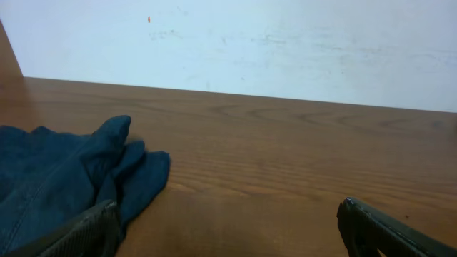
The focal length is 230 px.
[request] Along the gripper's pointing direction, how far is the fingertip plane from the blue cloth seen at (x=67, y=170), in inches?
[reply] ~5.0 inches
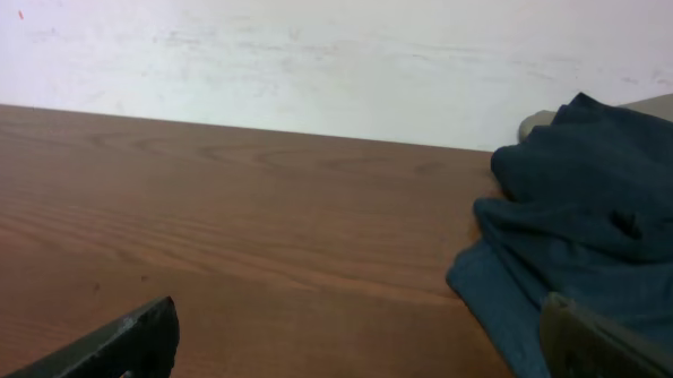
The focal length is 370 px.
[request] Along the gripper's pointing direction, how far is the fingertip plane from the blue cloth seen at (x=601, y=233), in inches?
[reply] ~7.4 inches
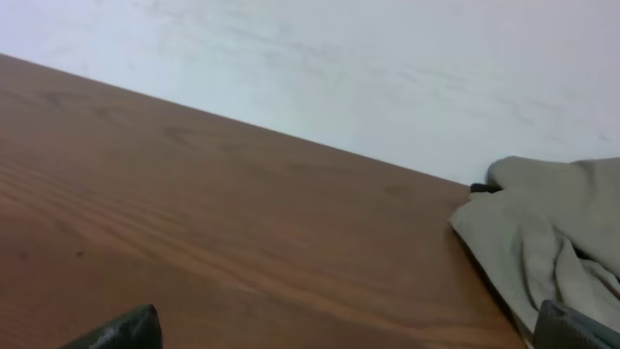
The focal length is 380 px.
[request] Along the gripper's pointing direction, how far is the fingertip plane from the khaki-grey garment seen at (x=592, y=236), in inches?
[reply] ~12.1 inches
